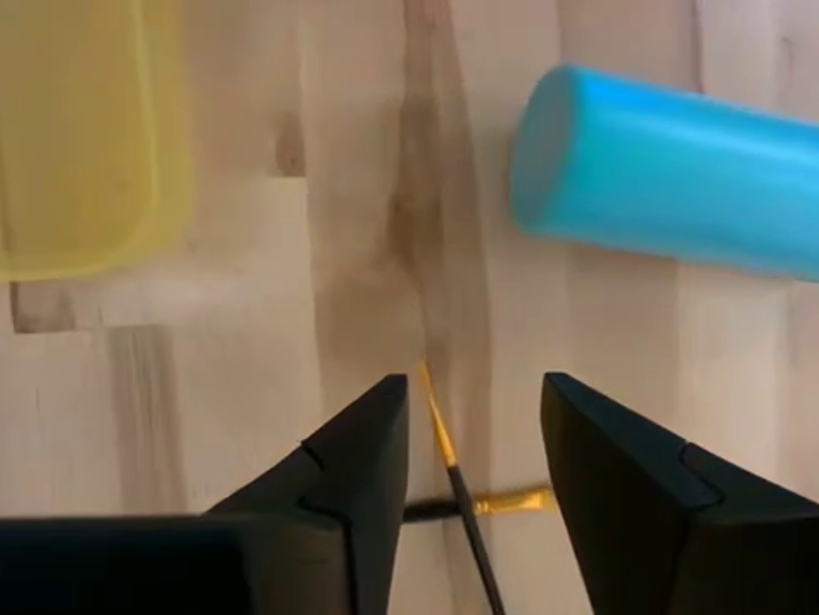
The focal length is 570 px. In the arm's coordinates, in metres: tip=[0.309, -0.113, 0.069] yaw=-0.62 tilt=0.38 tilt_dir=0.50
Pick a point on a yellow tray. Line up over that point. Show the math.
Yellow tray: at (25, 140)
Going straight down, the gripper lands at: (424, 356)
Gap right in the picture ≈ -0.118 m
Gap up in the picture ≈ 0.064 m
Picture right, in the arm's axes = (cos(yaw), sin(yaw)) = (cos(-0.62), sin(-0.62)) = (0.814, -0.581)
Picture up, in the arm's axes = (-sin(yaw), cos(yaw)) = (0.581, 0.814)
Move = gap right × picture right + gap up × picture up = -0.118 × (0.814, -0.581) + 0.064 × (0.581, 0.814) = (-0.059, 0.121) m
New position = tip + move = (0.309, -0.113) + (-0.059, 0.121) = (0.250, 0.008) m
Distance to move = √((-0.059)² + 0.121²) = 0.135 m
Lined up before the move (within 0.02 m)? 0.135 ≥ 0.02, so no
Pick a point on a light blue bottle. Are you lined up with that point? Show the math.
Light blue bottle: at (730, 173)
Going straight down, the gripper lands at: (424, 356)
Gap right in the picture ≈ 0.070 m
Gap up in the picture ≈ 0.051 m
Picture right, in the arm's axes = (cos(yaw), sin(yaw)) = (cos(-0.62), sin(-0.62)) = (0.814, -0.581)
Picture up, in the arm's axes = (-sin(yaw), cos(yaw)) = (0.581, 0.814)
Move = gap right × picture right + gap up × picture up = 0.070 × (0.814, -0.581) + 0.051 × (0.581, 0.814) = (0.087, 0.001) m
New position = tip + move = (0.309, -0.113) + (0.087, 0.001) = (0.396, -0.112) m
Distance to move = √(0.087² + 0.001²) = 0.087 m
Lined up (within 0.02 m)? 0.087 ≥ 0.02, so no
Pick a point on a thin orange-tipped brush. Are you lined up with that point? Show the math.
Thin orange-tipped brush: at (438, 431)
Going straight down, the gripper lands at: (424, 356)
Gap right in the picture ≈ 0.005 m
Gap up in the picture ≈ -0.026 m
Picture right, in the arm's axes = (cos(yaw), sin(yaw)) = (cos(-0.62), sin(-0.62)) = (0.814, -0.581)
Picture up, in the arm's axes = (-sin(yaw), cos(yaw)) = (0.581, 0.814)
Move = gap right × picture right + gap up × picture up = 0.005 × (0.814, -0.581) + (-0.026) × (0.581, 0.814) = (-0.011, -0.024) m
New position = tip + move = (0.309, -0.113) + (-0.011, -0.024) = (0.298, -0.137) m
Distance to move = √((-0.011)² + (-0.024)²) = 0.026 m
Lined up (within 0.02 m)? 0.026 ≥ 0.02, so no
